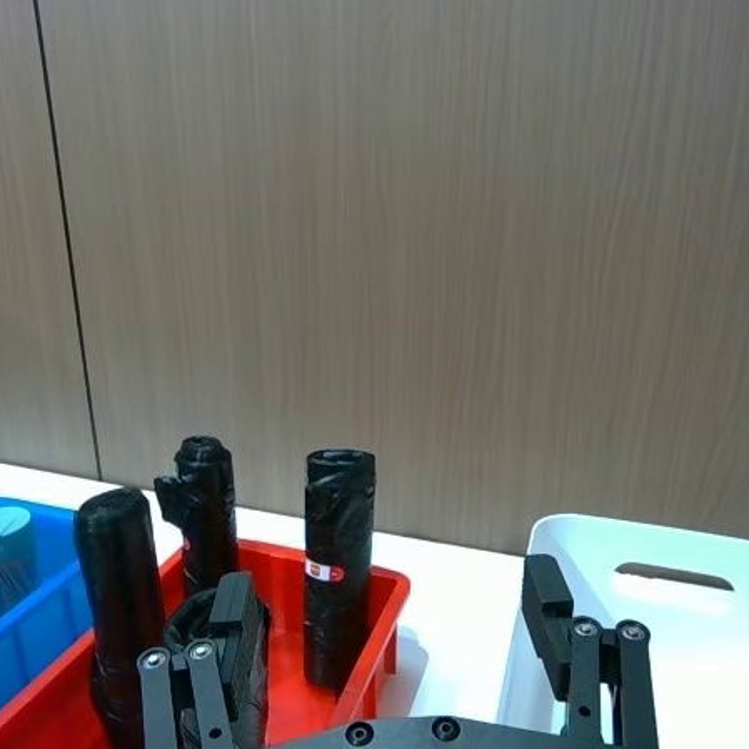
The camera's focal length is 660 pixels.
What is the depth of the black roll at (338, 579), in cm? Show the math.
True size ≈ 16.5 cm
Edge pixels: (337, 689), (340, 449)
Size in the image = √((340 − 337)² + (689 − 449)²) = 240 px
Distance from the camera = focal length × true size ÷ size in the image = 660 × 16.5 ÷ 240 = 45.4 cm
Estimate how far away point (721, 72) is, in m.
0.46
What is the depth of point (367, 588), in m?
0.45
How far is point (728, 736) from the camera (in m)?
0.42
